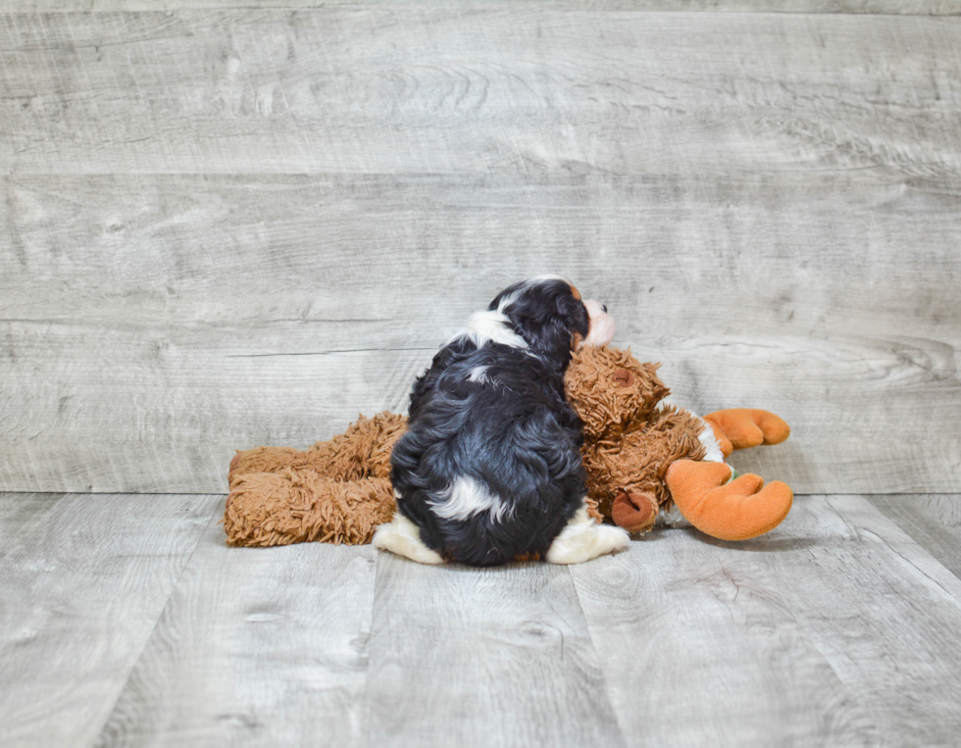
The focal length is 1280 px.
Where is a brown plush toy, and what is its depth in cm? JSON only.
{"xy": [612, 453], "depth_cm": 103.1}
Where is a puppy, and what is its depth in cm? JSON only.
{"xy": [501, 439], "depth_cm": 95.8}
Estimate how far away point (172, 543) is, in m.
1.028
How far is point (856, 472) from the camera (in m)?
1.168
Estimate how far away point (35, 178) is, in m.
1.083
